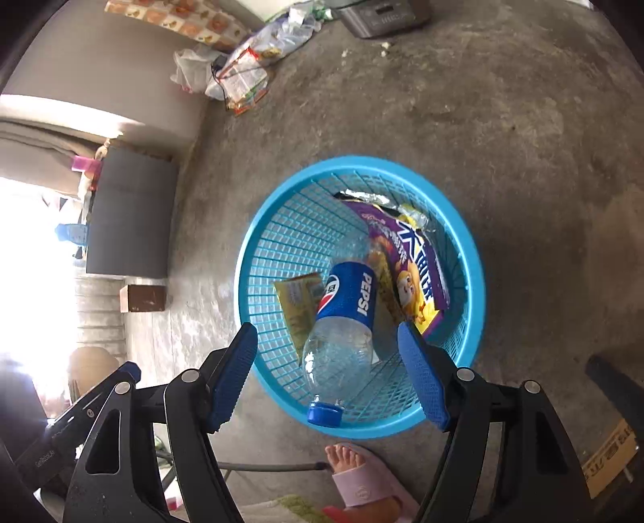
the point at (287, 117) camera depth (centimetres): 57
the point at (488, 219) depth (centimetres): 30
estimated depth of the point at (149, 327) (centimetres): 110
camera-to-point at (485, 386) distance (centimetres): 7
the point at (350, 443) depth estimate (centimetres): 38
estimated depth of the point at (246, 434) (centimetres): 55
